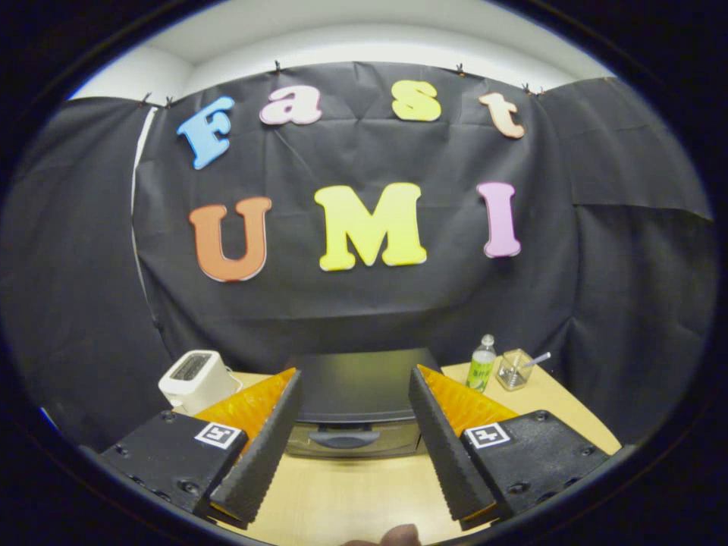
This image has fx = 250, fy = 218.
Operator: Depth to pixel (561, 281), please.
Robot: 80.3 cm
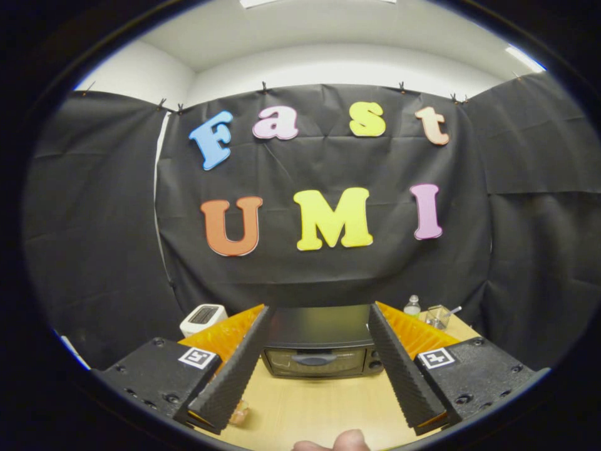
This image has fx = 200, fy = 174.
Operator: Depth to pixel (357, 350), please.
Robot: 38.1 cm
